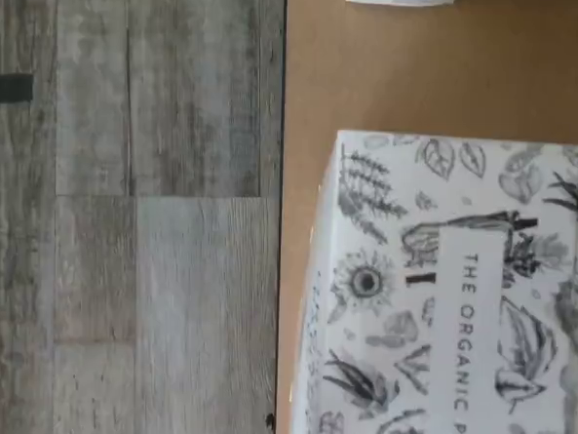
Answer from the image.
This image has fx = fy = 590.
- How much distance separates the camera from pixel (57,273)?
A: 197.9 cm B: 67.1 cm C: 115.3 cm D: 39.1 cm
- D
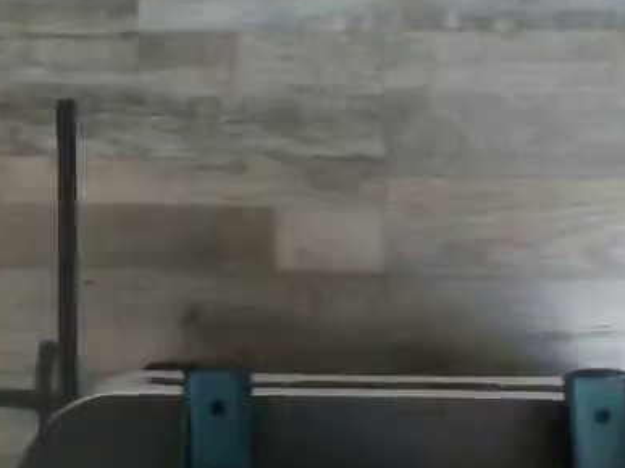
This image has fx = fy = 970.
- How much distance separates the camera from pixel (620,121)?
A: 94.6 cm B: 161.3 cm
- A
